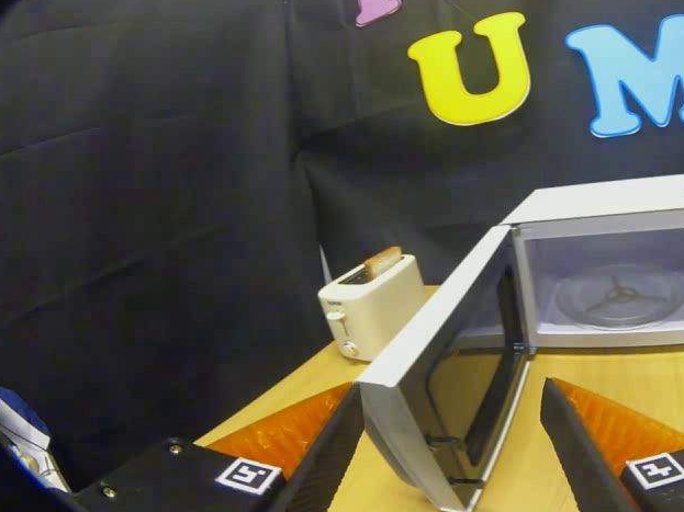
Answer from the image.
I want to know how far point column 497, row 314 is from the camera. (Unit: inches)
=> 14.2 in.
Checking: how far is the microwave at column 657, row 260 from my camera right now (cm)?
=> 46.7 cm.
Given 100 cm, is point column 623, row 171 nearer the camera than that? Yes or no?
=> Yes.
